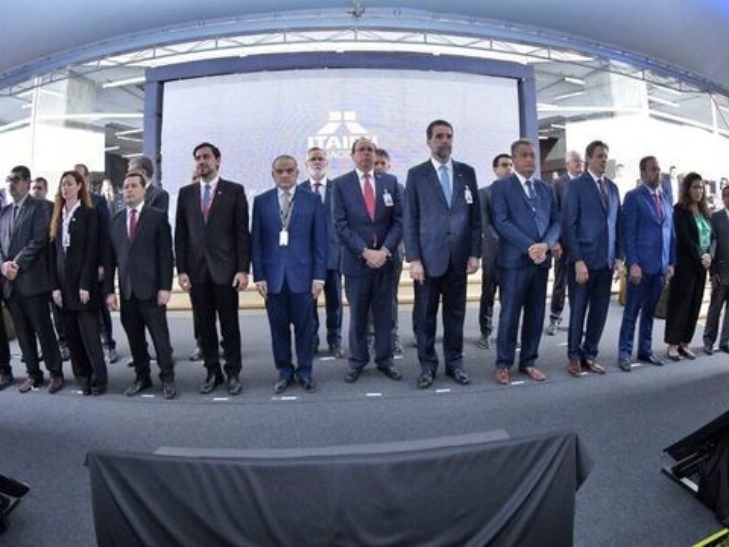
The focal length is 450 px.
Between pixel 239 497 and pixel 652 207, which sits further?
pixel 652 207

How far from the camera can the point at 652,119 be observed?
9122mm

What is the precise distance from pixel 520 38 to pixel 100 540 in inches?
169

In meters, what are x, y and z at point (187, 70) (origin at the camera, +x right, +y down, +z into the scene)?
(-2.19, -2.51, 5.57)

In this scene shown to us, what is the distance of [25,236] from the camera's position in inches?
107

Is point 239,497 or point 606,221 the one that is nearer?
point 239,497

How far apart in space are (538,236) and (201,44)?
19.0 feet

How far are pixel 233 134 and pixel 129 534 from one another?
5.07 meters

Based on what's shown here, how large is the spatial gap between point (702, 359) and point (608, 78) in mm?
8119

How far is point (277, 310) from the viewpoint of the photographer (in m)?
2.58

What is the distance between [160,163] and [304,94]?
1998 mm

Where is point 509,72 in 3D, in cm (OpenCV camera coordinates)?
(184, -256, 566)

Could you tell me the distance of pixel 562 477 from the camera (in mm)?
1245

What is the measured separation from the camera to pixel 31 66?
150 inches

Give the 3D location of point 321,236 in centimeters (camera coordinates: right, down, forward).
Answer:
(-25, -21, 257)

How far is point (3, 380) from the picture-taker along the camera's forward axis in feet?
9.25

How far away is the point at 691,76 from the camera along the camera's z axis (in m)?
3.88

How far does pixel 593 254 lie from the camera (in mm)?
2764

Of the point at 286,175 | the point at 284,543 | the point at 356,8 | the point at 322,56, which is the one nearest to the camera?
the point at 284,543

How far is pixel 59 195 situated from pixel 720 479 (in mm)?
3386

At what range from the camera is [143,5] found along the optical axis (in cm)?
357

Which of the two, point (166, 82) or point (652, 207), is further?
point (166, 82)

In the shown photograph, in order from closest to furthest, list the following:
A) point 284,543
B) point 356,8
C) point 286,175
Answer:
point 284,543 < point 286,175 < point 356,8
